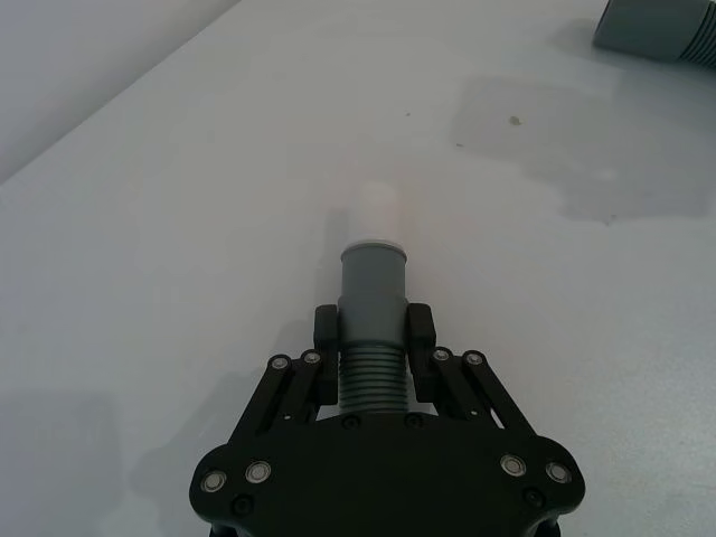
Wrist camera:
Measured in 3D, the distance from point (x=582, y=222) to point (x=655, y=342) is 58 millimeters.
Measured in 3D, the distance from point (x=498, y=332) to point (x=529, y=375) is 20 millimeters.
Measured in 3D, the distance from point (x=391, y=426) to point (x=484, y=407) is 38 millimeters.
